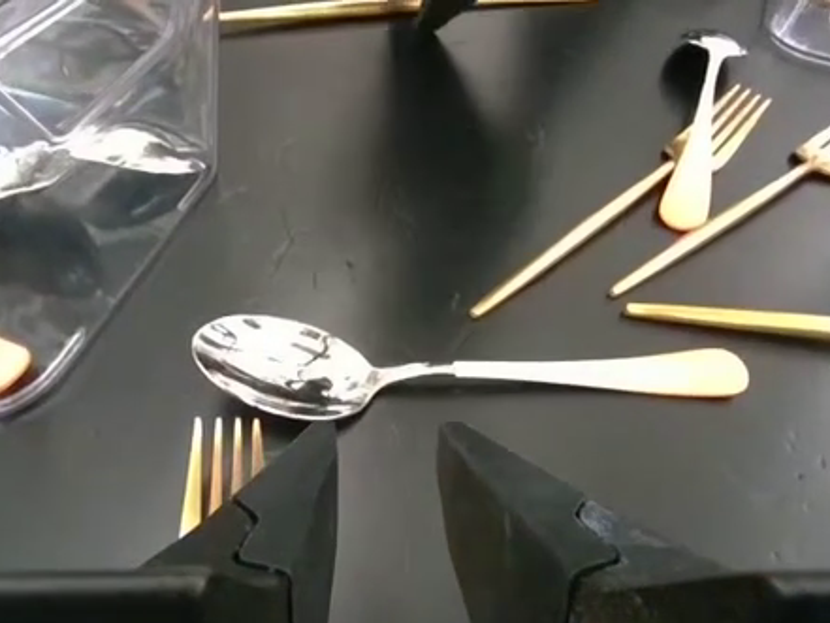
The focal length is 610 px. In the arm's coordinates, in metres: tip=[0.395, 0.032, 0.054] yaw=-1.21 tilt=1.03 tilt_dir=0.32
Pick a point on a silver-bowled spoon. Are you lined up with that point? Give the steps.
Silver-bowled spoon: at (288, 367)
Going straight down, the gripper lands at: (360, 556)
Offset right in the picture ≈ -0.020 m
Offset up in the picture ≈ 0.045 m
Picture right, in the arm's axes = (cos(yaw), sin(yaw)) = (cos(-1.21), sin(-1.21)) = (0.353, -0.936)
Picture up, in the arm's axes = (-sin(yaw), cos(yaw)) = (0.936, 0.353)
Move = offset right × picture right + offset up × picture up = -0.020 × (0.353, -0.936) + 0.045 × (0.936, 0.353) = (0.035, 0.035) m
Goal = tip + move = (0.395, 0.032) + (0.035, 0.035) = (0.430, 0.067) m
Distance to move = √(0.035² + 0.035²) = 0.049 m
Lined up (within 0.02 m)? 0.049 ≥ 0.02, so no
